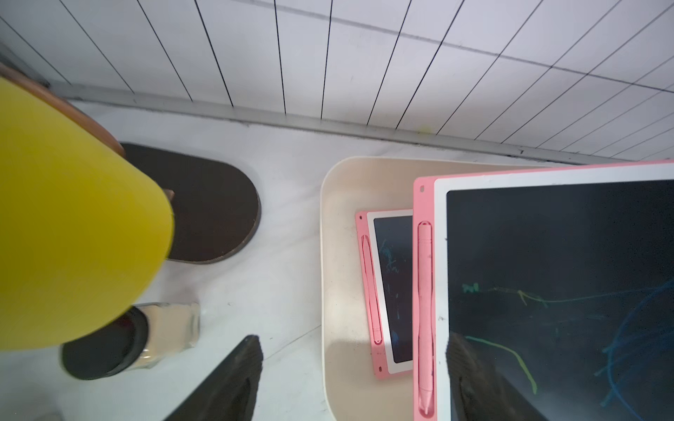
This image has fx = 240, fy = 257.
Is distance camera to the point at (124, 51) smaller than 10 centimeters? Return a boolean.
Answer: False
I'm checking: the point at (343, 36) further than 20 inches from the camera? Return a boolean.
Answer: False
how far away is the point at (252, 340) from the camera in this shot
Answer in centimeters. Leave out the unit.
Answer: 9.0
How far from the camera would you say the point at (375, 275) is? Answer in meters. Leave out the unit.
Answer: 0.288
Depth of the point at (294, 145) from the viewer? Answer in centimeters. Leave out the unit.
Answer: 34.1
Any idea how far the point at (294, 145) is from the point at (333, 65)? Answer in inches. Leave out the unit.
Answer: 4.4
